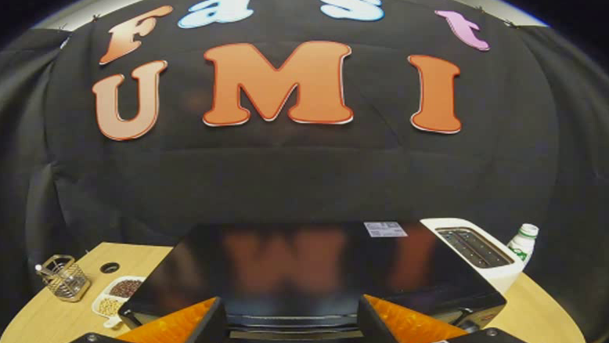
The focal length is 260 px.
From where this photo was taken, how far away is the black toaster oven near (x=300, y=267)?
Around 9.6 inches.
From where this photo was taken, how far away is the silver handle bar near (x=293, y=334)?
Around 5.9 inches.
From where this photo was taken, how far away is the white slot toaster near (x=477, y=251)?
Around 13.2 inches.
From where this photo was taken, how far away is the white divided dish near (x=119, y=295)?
Around 13.9 inches.
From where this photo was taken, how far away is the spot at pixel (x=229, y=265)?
Around 9.6 inches.
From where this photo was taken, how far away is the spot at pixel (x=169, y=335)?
Around 3.2 inches.
